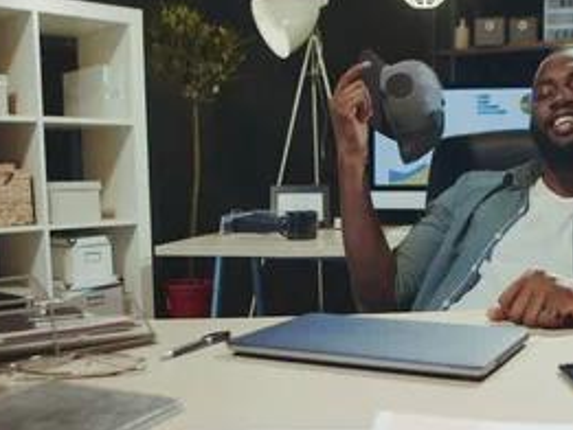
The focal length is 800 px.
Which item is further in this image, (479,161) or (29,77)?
(29,77)

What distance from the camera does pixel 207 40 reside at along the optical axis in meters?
3.66

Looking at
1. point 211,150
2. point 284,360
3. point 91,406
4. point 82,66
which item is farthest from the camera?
point 211,150

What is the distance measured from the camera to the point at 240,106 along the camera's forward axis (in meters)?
4.26

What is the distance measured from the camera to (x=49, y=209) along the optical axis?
3035 mm

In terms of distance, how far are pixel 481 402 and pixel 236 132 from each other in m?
3.55

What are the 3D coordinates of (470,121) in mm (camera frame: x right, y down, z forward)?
(812, -408, 3491)

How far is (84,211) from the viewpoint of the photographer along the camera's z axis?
10.2 ft

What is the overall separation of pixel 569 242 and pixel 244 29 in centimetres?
290

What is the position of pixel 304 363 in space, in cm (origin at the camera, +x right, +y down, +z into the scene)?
(2, 18, 96)

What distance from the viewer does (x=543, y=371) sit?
34.9 inches

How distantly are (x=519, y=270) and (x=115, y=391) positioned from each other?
106cm

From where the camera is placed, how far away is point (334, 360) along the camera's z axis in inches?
36.6

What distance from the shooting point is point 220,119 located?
13.7 ft

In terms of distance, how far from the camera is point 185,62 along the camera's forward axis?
3.65 meters

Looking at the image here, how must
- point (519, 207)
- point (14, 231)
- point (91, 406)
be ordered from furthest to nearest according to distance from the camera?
point (14, 231)
point (519, 207)
point (91, 406)

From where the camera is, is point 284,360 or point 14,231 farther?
point 14,231

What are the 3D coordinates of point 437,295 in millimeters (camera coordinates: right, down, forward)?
(330, 174, 1708)

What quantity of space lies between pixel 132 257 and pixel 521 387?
2636 millimetres

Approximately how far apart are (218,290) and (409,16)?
7.12 feet

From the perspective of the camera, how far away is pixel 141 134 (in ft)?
10.7

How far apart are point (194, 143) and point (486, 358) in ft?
10.7

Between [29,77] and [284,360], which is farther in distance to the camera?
[29,77]
